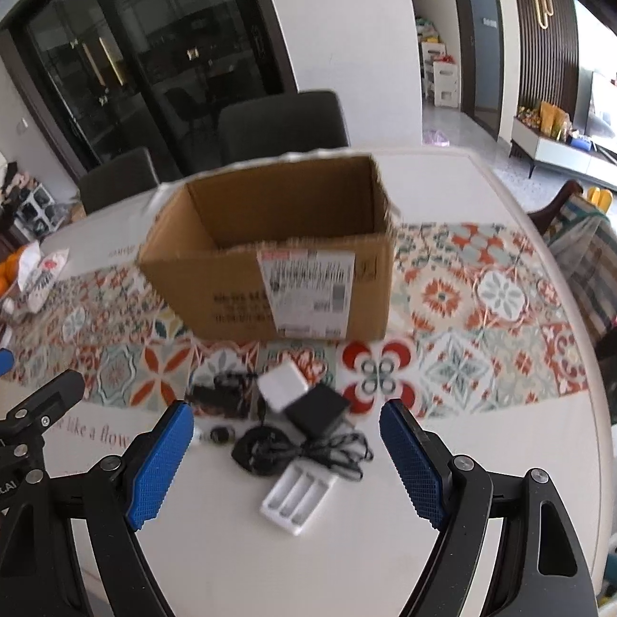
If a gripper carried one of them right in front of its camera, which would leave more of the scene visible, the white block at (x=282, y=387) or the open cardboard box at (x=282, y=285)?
the white block
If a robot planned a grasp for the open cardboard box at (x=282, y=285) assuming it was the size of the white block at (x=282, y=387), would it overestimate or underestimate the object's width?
underestimate
